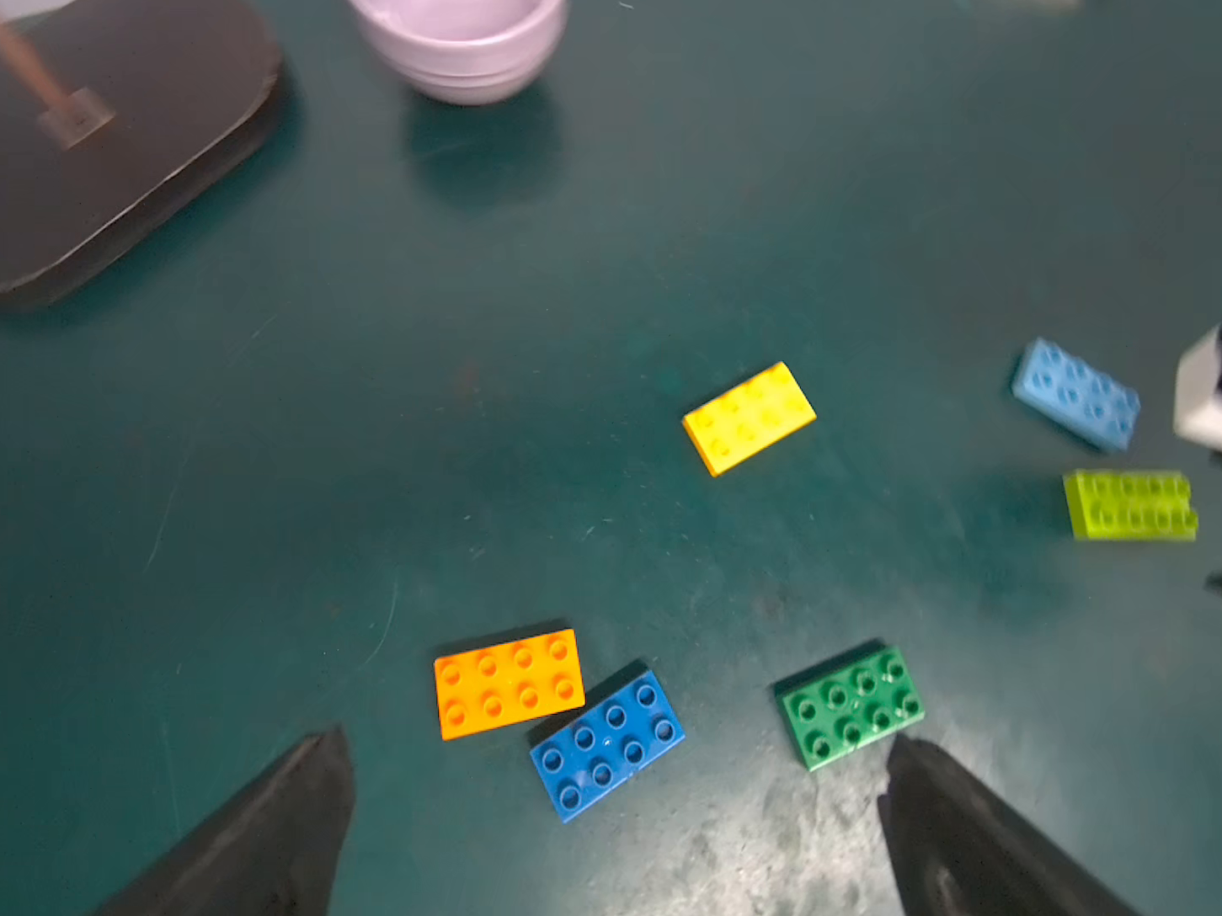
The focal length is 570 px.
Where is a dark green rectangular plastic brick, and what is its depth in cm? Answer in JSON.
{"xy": [855, 705], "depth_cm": 26.7}
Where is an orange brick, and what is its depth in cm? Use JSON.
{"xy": [506, 684], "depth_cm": 26.0}
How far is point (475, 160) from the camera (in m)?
0.333
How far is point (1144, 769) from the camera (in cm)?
28.0
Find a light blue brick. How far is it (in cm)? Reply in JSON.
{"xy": [1062, 386], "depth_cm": 32.0}
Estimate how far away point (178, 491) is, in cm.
27.0
